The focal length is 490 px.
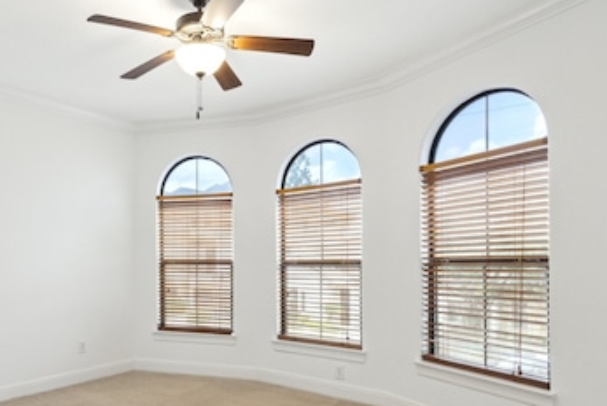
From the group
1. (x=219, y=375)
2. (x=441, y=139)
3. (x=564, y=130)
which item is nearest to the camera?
(x=564, y=130)

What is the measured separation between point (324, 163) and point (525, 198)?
190cm

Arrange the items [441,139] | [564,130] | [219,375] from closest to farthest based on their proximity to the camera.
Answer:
[564,130] → [441,139] → [219,375]

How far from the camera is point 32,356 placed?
160 inches

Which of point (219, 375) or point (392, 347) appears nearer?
point (392, 347)

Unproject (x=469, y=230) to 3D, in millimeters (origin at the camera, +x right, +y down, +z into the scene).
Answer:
(1133, 219, 3790)

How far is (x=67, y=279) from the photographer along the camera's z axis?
452cm

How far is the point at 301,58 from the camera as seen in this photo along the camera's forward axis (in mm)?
3963

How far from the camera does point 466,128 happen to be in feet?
13.1

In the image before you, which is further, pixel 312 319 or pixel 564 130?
pixel 312 319

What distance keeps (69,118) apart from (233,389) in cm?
312

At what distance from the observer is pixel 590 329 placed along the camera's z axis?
120 inches

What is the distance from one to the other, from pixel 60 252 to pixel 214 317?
1.74 meters

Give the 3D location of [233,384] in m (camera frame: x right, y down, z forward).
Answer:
(-0.70, 1.81, 4.71)

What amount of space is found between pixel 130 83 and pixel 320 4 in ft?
6.16

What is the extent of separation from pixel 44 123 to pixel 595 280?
444 centimetres

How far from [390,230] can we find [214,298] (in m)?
2.02

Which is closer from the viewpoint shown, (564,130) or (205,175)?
(564,130)

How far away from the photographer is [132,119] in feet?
17.2

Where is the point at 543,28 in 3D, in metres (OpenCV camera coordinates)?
(1.39, -1.01, 3.47)

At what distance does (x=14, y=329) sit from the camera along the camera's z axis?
3.95 meters

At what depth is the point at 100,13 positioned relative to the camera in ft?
9.88

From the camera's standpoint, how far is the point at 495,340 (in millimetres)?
3546
